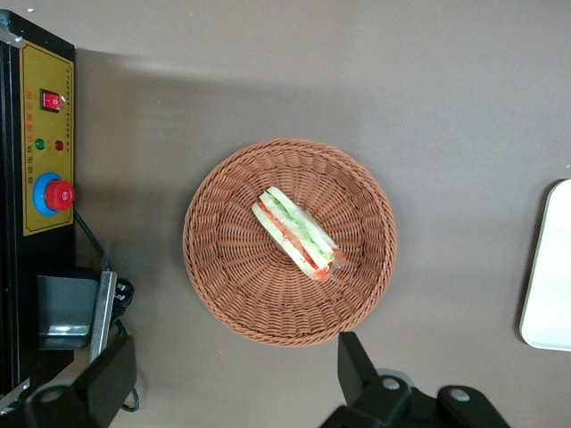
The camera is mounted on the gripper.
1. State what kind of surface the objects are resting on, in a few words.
A plain grey surface
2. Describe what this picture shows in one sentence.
A sandwich lies in a round wicker basket on a grey surface, with a black and yellow control box on the left, part of a white object on the right and black gripper parts at the bottom.
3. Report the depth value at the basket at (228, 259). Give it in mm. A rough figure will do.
522 mm
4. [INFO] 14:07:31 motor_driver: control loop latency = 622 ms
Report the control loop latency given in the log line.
622 ms
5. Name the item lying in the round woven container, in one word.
Sandwich
